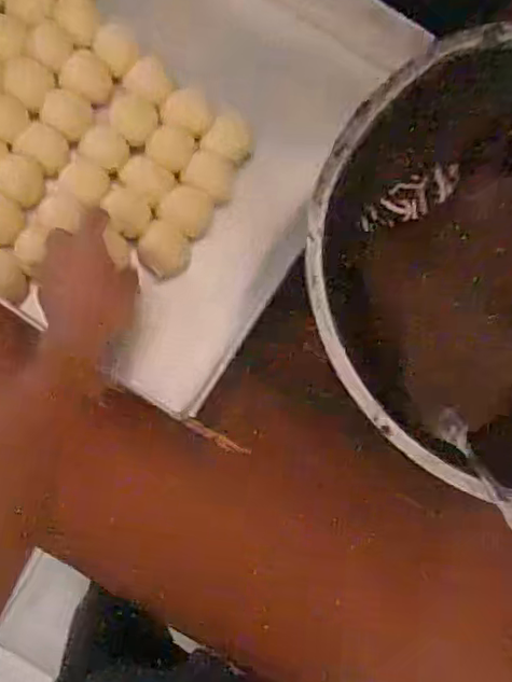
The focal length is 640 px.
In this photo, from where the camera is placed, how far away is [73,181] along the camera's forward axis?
23.26 inches

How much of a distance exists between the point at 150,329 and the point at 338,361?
0.683 ft

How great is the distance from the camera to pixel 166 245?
0.600 m

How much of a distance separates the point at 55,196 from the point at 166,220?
103 millimetres

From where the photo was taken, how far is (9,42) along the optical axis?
605 mm

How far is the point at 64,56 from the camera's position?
615 mm

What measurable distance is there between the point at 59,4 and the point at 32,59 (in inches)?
2.53

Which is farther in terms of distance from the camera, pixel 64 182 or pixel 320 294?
pixel 64 182

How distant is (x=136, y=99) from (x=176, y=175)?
83 mm

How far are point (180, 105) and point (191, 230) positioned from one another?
12.0 cm

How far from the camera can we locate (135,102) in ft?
2.036

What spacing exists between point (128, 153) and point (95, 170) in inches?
1.44

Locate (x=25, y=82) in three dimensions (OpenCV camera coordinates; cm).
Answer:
(-21.4, -23.8, 59.9)

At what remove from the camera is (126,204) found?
0.594 metres

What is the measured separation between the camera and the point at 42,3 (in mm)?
622

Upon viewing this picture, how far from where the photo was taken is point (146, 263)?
0.592 m

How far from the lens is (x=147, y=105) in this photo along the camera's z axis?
622 mm

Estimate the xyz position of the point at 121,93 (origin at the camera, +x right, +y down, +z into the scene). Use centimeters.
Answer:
(-12.8, -23.2, 61.9)

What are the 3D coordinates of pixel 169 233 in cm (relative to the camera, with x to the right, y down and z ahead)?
(-8.1, -9.9, 60.0)
